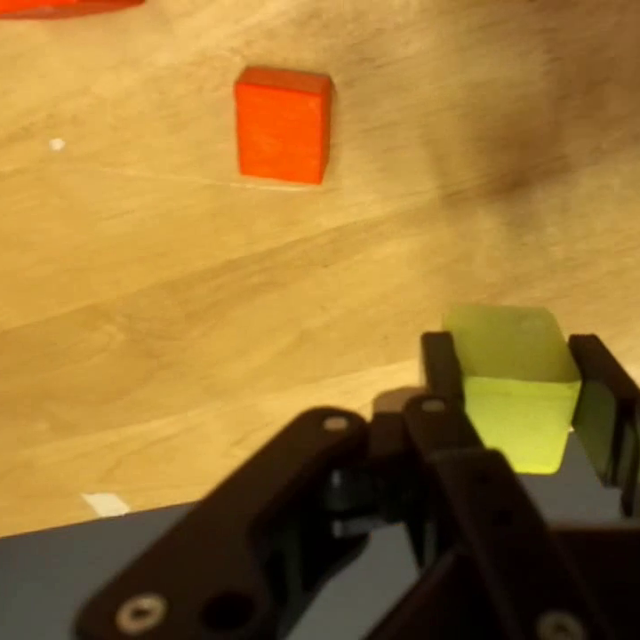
To get to the green block at pixel (517, 363), must the orange-red block at pixel (280, 96) move right or left in the picture?
Answer: right
The orange-red block at pixel (280, 96) is the goal: which vertical direction on screen gets the green block at pixel (517, 363) there?
Answer: up
Is the orange-red block at pixel (280, 96) less than 5 cm wide? Yes or no?
Answer: yes
